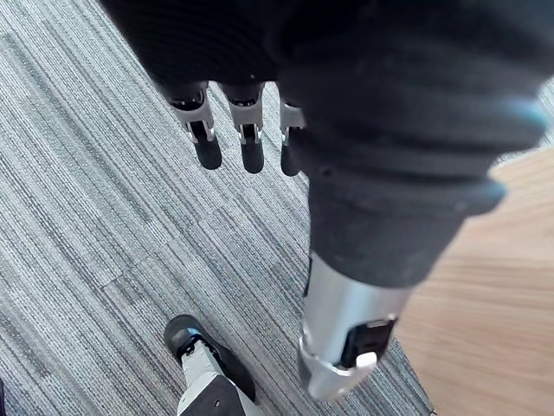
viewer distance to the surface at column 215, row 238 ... 492 mm
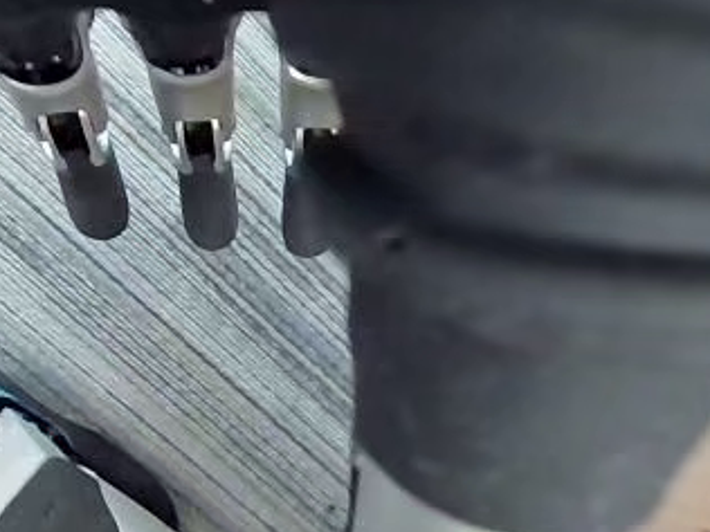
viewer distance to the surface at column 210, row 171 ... 179 mm
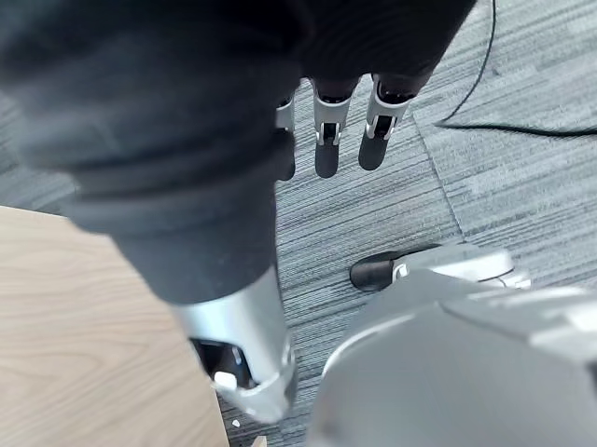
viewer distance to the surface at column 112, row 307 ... 419 mm
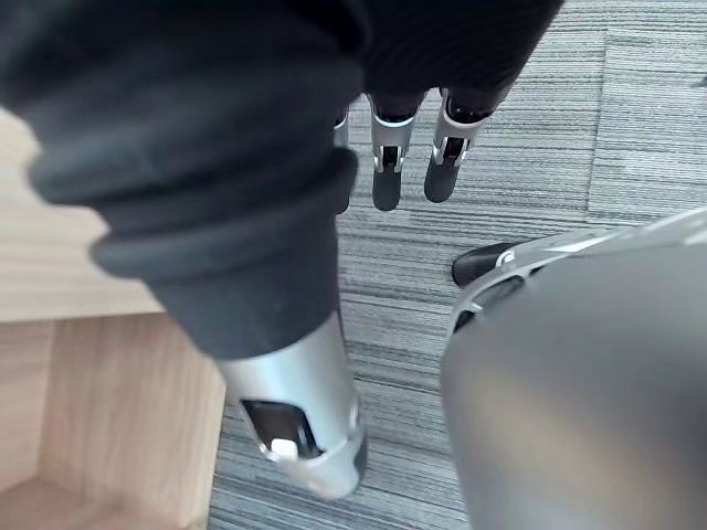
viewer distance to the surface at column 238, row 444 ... 637 mm
